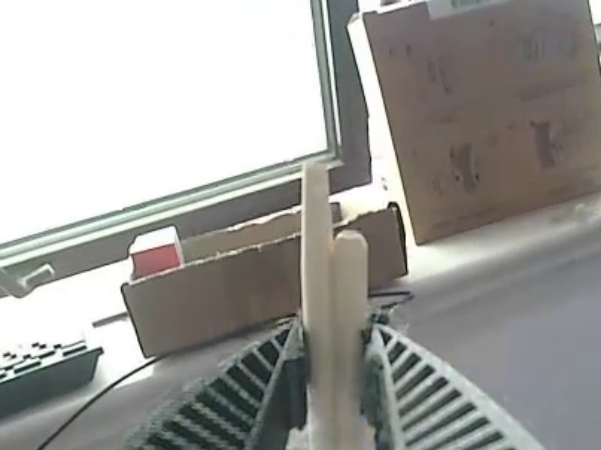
1. Estimate depth: the cardboard box @ (486, 100).
A. 26cm B. 53cm C. 109cm
B. 53cm
2. If I drew a straight line from the spot at pixel (245, 61) to the cardboard box @ (486, 100), how long would it be?
A. 63cm B. 45cm C. 32cm D. 23cm
C. 32cm
3. Checking: how far is the spot at pixel (117, 237) from my camera right now?
A. 142cm B. 42cm C. 23cm D. 77cm
D. 77cm
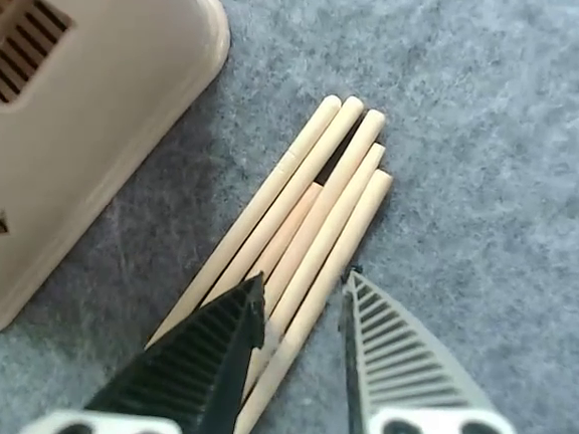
4. Estimate depth: the spot at pixel (443, 200).
A. 13cm B. 24cm C. 7cm D. 4cm
A. 13cm
5. If I drew a straight line from the spot at pixel (499, 62) to the basket @ (65, 152), how long would it be?
A. 3cm B. 6cm C. 23cm D. 12cm
D. 12cm
6. Checking: how far is the spot at pixel (551, 89) from my camera right now?
A. 13cm B. 3cm C. 6cm
A. 13cm
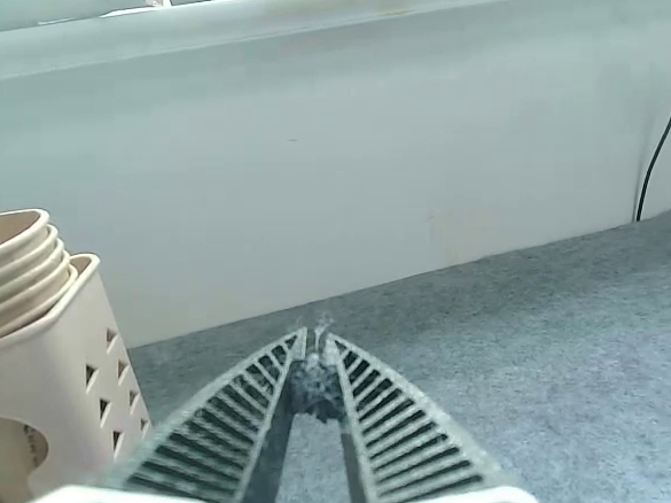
7. Estimate depth: the spot at pixel (429, 364).
A. 158cm B. 38cm C. 19cm D. 77cm
B. 38cm
8. If I drew a straight line from the basket @ (38, 395) to the white wall @ (368, 164), how long would it be?
A. 17cm B. 34cm
B. 34cm
9. Checking: how far is the basket @ (38, 395) from my camera right now?
A. 18cm B. 10cm
A. 18cm
